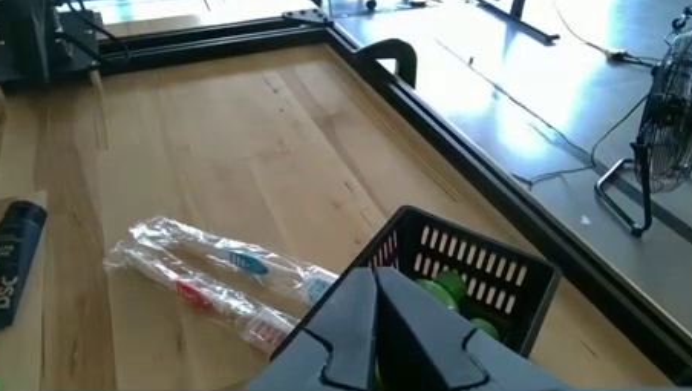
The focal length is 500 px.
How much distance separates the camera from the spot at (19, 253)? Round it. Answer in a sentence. The spot at (19, 253) appears at a camera distance of 35 cm.
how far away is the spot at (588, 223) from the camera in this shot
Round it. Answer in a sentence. Seen from the camera, the spot at (588, 223) lies at a depth of 172 cm.
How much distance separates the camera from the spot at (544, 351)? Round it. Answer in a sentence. The distance from the camera to the spot at (544, 351) is 33 cm.
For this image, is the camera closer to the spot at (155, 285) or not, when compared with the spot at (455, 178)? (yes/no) yes
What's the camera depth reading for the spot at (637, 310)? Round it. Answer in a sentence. By my estimate, the spot at (637, 310) is 34 cm from the camera.
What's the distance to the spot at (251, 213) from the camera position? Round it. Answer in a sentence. The distance between the lens and the spot at (251, 213) is 42 cm.
